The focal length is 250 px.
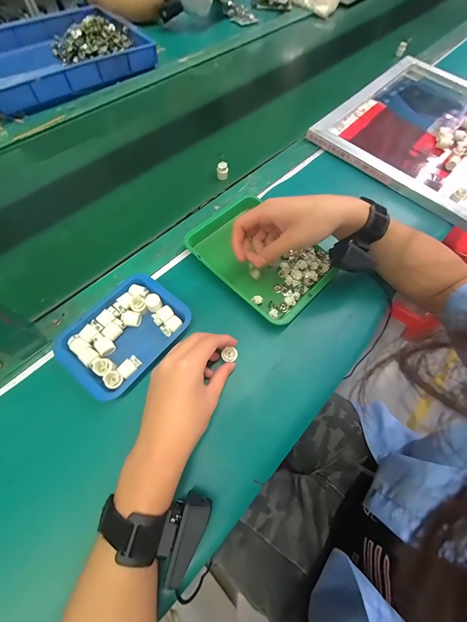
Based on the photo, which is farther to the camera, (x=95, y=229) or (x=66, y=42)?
(x=66, y=42)

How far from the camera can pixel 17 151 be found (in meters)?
0.504

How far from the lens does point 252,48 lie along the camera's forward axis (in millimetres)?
892

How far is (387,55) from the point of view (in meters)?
0.714

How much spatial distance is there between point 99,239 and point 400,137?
68.2 cm

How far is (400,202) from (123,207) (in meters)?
0.541

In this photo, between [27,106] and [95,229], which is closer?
[95,229]

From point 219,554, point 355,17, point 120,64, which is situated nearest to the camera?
point 219,554

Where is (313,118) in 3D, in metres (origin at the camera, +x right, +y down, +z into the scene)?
(0.277, -0.671, 0.878)

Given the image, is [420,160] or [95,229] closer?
[95,229]

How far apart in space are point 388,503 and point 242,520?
0.728 feet

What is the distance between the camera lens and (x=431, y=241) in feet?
1.176

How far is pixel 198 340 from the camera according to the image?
0.947 ft

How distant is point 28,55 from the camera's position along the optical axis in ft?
1.986

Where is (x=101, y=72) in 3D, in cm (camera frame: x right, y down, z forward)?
(-30.2, -54.6, 57.6)

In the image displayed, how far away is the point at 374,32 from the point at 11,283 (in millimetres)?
1478

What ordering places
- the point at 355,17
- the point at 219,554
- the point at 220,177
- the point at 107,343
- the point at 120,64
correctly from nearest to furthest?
the point at 107,343 < the point at 219,554 < the point at 220,177 < the point at 120,64 < the point at 355,17

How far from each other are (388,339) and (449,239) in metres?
0.505

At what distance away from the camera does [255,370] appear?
1.548 feet

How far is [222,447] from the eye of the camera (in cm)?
41.9

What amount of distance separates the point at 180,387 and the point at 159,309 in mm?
138

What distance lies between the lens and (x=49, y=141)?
52.7cm

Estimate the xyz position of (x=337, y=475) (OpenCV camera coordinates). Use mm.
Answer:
(176, 282, 430)
